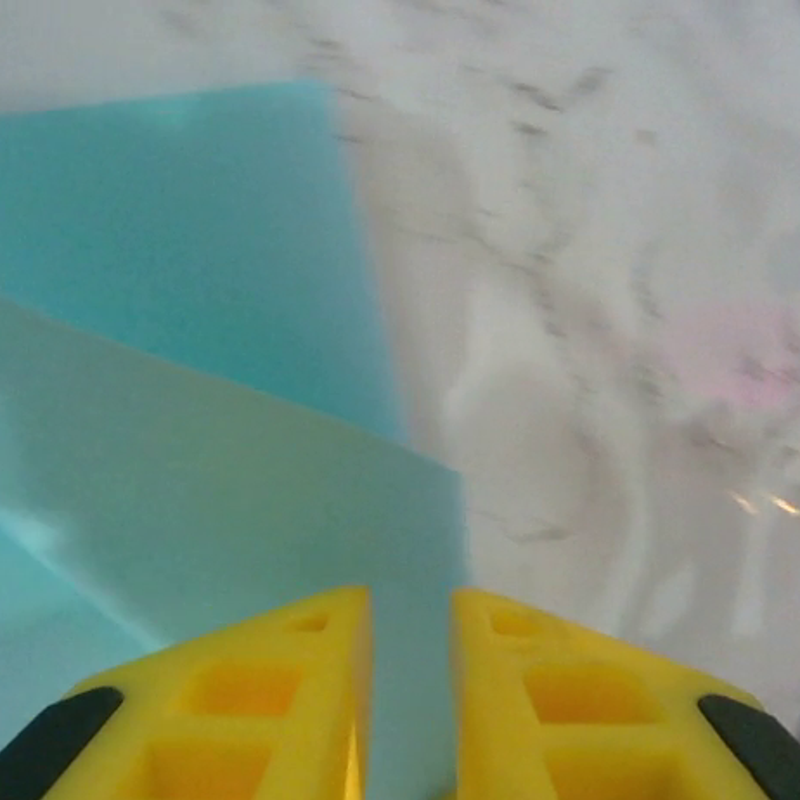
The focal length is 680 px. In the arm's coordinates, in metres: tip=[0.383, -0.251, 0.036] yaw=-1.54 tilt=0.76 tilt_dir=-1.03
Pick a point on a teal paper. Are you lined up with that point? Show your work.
Teal paper: pixel (182, 225)
Where the gripper would land, going straight down: (310, 563)
Error right in the picture: about -0.019 m
Error up in the picture: about 0.055 m
Picture right, in the arm's axes = (cos(yaw), sin(yaw)) = (cos(-1.54), sin(-1.54)) = (0.031, -1.000)
Picture up, in the arm's axes = (-sin(yaw), cos(yaw)) = (1.000, 0.031)
Move = error right * picture right + error up * picture up = -0.019 * (0.031, -1.000) + 0.055 * (1.000, 0.031) = (0.054, 0.021) m
Target = tip + move = (0.383, -0.251) + (0.054, 0.021) = (0.437, -0.230) m
Distance to move = sqrt(0.054^2 + 0.021^2) = 0.058 m
Lined up (within 0.02 m)? 0.058 >= 0.02, so no
